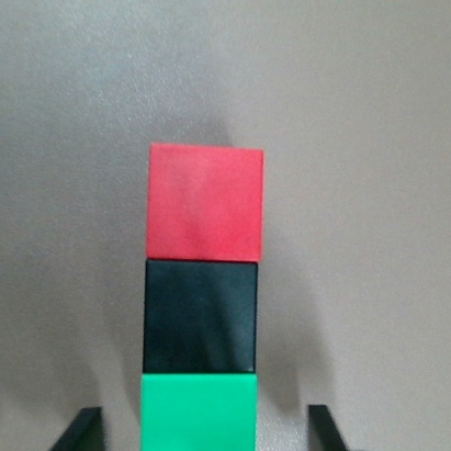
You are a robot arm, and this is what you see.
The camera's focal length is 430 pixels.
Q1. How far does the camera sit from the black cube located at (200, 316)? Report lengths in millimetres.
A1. 123 millimetres, roughly.

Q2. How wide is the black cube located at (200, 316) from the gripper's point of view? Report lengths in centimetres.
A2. Something like 3.2 centimetres.

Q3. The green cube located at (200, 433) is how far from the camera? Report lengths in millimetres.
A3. Approximately 120 millimetres.

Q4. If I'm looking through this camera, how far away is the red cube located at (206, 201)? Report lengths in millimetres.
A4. It's 124 millimetres away.

